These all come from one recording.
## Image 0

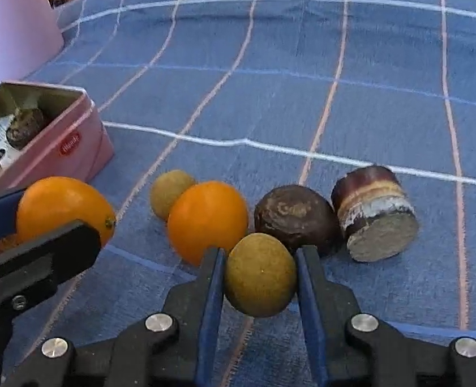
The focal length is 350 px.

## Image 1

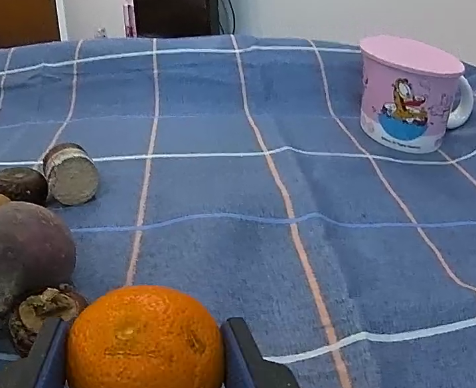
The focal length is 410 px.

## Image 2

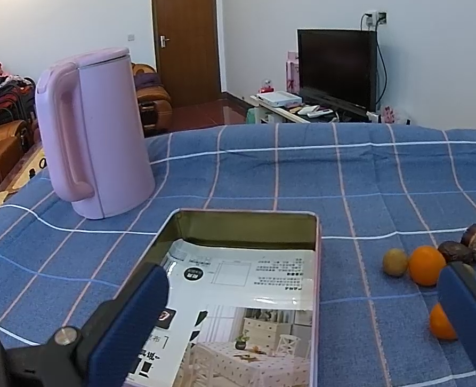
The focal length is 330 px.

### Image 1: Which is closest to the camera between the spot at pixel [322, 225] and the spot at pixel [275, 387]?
spot at pixel [275, 387]

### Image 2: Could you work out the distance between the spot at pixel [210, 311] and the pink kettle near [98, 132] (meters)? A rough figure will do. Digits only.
0.26

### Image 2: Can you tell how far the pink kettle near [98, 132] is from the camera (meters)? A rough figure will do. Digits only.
0.39

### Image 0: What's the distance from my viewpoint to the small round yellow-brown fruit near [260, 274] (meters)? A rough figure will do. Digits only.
0.11

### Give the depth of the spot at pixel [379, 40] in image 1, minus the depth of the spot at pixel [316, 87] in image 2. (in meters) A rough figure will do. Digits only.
-1.64

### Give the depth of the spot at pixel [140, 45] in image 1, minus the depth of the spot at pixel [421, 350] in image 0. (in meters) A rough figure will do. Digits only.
0.35

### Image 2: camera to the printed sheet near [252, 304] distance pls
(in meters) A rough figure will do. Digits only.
0.27

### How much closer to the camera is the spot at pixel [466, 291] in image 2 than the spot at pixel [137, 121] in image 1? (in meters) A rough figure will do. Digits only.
0.30

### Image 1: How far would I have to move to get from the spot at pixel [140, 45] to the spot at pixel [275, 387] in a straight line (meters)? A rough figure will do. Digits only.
0.41

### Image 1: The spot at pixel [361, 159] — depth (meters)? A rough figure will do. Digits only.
0.33

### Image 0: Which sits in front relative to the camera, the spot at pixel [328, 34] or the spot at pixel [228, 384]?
spot at pixel [228, 384]

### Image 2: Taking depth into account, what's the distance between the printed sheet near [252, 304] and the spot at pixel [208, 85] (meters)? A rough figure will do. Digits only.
4.39

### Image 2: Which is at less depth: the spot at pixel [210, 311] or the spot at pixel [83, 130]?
spot at pixel [210, 311]

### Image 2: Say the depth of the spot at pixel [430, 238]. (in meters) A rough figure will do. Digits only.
0.31

